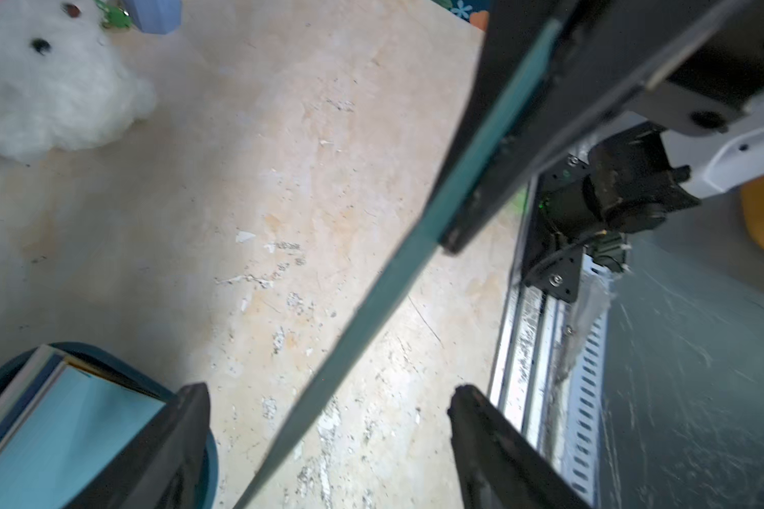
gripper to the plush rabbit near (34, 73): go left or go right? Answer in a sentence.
Horizontally, the plush rabbit near (34, 73) is offset from the gripper to the left.
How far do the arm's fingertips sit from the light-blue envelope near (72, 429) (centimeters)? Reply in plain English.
Straight-line range from the fingertips to the light-blue envelope near (72, 429): 21.1cm.
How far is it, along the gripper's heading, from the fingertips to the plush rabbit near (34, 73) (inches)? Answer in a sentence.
Measured along the approach axis, the fingertips are short of the plush rabbit near (34, 73) by 8.5in.
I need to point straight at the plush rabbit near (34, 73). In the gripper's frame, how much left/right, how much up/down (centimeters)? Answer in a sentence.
To center the plush rabbit near (34, 73) on the tool axis, the gripper moves 23.0cm to the left and 5.5cm up.
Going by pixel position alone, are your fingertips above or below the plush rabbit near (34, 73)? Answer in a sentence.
The fingertips appear below the plush rabbit near (34, 73) in the picture.
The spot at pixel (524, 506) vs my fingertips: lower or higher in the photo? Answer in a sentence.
In the photo, the spot at pixel (524, 506) appears lower than the fingertips.
